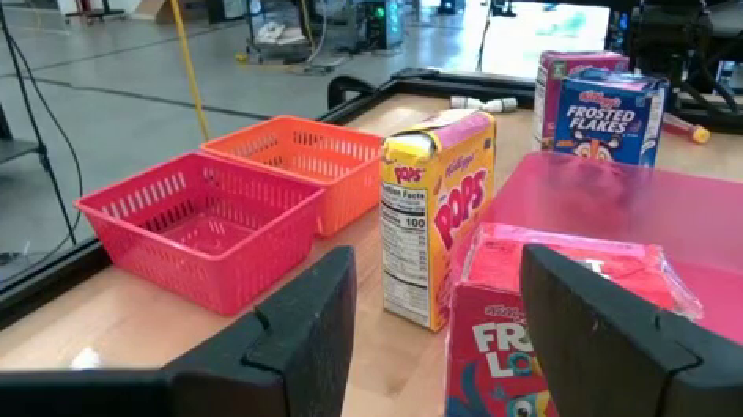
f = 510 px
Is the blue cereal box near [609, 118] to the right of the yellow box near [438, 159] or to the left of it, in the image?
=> Right
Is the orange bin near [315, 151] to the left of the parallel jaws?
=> Yes
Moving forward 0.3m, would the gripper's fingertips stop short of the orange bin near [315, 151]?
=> Yes
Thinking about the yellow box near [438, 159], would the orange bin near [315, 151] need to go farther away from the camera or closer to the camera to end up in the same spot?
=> Closer
